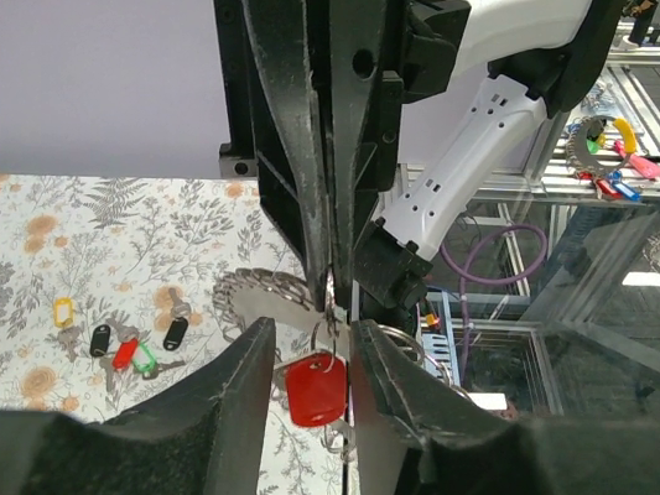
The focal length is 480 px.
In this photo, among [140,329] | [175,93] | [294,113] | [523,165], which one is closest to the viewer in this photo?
[294,113]

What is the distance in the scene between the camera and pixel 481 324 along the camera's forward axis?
2.048ft

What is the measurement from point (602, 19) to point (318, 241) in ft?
1.32

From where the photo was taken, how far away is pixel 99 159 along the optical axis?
849 millimetres

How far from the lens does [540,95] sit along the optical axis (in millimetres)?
471

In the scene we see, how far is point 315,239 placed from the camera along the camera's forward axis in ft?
0.50

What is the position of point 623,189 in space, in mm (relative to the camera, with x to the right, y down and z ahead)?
(484, -95, 800)

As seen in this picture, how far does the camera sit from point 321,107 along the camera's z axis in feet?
0.53

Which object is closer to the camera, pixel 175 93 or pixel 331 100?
pixel 331 100

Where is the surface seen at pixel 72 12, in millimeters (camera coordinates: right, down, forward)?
(-358, -326, 671)

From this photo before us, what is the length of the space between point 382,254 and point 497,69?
218 mm

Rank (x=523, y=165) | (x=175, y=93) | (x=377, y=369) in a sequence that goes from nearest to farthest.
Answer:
(x=377, y=369) < (x=175, y=93) < (x=523, y=165)

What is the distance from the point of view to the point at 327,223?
0.16 meters

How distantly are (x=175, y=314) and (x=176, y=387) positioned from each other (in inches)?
22.40

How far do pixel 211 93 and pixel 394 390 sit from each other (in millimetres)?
745

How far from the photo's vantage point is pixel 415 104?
765mm

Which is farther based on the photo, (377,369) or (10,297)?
(10,297)

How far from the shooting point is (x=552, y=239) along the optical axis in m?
0.73

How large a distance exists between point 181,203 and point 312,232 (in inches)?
26.10

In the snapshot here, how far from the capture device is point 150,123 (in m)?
0.79

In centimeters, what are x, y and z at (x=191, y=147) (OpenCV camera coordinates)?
(-23.8, -17.0, 82.9)

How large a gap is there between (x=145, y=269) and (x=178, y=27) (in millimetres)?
344

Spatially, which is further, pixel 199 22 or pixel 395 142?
pixel 199 22
